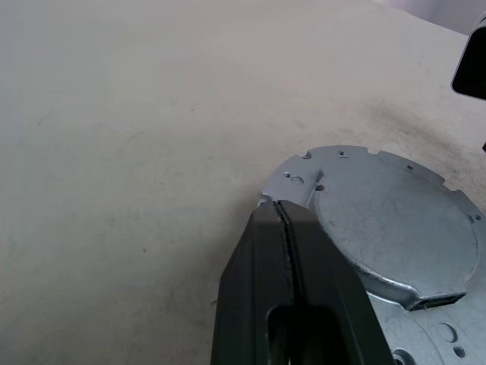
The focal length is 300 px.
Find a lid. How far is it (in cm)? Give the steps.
Pixel: (395, 221)
Edges: (305, 153), (467, 284)
Apparent size = √((467 − 305)² + (284 − 153)²) = 208 px
Actual size ≈ 7.1 cm
Depth = focal length × actual size ÷ apparent size = 300 × 7.1 ÷ 208 = 10.2 cm
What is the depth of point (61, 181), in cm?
14.4
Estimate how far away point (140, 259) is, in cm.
12.1
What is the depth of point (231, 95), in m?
0.209
